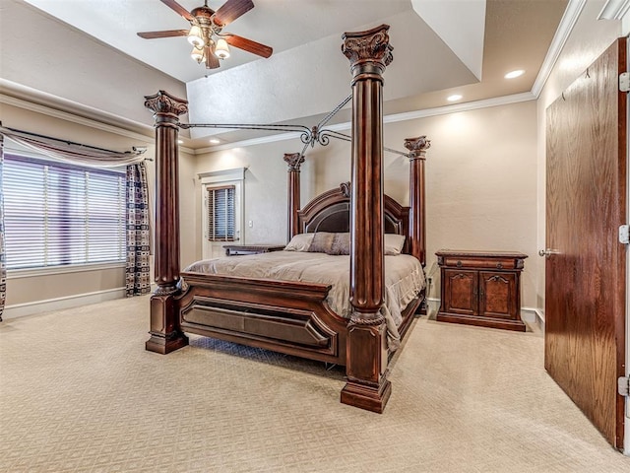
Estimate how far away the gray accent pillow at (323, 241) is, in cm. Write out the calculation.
Edges: (308, 250), (335, 233)
True size ≈ 41.8 cm
Size in the image = √((335 - 308)² + (250 - 233)²) = 32 px
Focal length ≈ 310 px
Distance from the camera = focal length × true size / size in the image = 310 × 41.8 / 32 = 404.9 cm
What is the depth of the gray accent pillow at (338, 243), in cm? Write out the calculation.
Edges: (339, 232), (339, 255)
True size ≈ 29.3 cm
Size in the image = 255 - 232 = 23 px
Distance from the camera = focal length × true size / size in the image = 310 × 29.3 / 23 = 394.9 cm
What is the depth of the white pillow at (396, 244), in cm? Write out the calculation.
Edges: (394, 233), (394, 255)
True size ≈ 27.3 cm
Size in the image = 255 - 233 = 22 px
Distance from the camera = focal length × true size / size in the image = 310 × 27.3 / 22 = 384.7 cm
